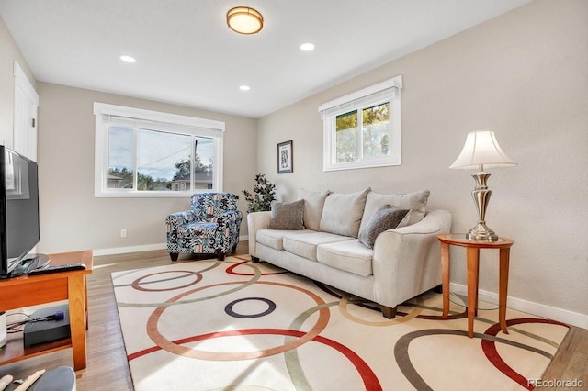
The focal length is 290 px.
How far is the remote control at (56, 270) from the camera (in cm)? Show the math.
Edge pixels: (27, 272), (86, 265)
True span across the line of sight ≈ 30.6 cm
Apparent span = √((86 − 27)² + (272 − 265)²) = 59 px
Depth = focal length × true span ÷ apparent span = 290 × 30.6 ÷ 59 = 150.4 cm
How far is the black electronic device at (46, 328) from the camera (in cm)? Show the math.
Edge pixels: (23, 331), (69, 319)
True span across the line of sight ≈ 25.5 cm
Apparent span = √((69 − 23)² + (331 − 319)²) = 48 px
Depth = focal length × true span ÷ apparent span = 290 × 25.5 ÷ 48 = 154.1 cm
